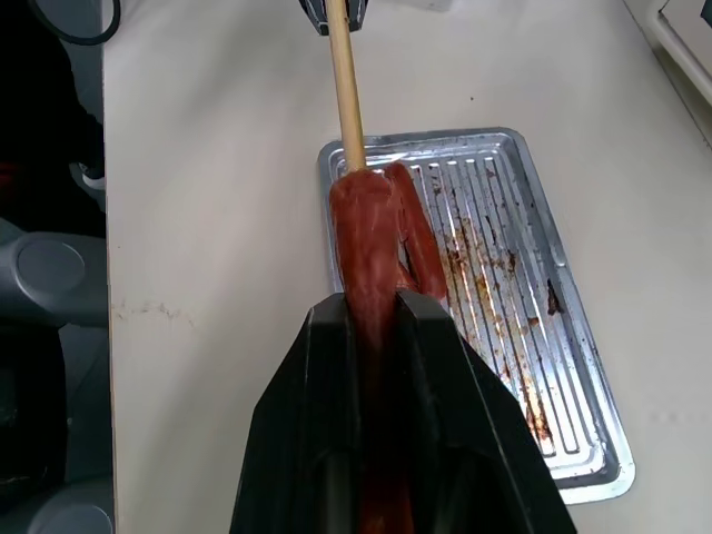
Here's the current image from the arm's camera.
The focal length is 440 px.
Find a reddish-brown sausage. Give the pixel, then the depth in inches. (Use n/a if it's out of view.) (367, 228), 4 inches
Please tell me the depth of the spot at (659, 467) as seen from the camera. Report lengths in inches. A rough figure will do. approximately 9 inches
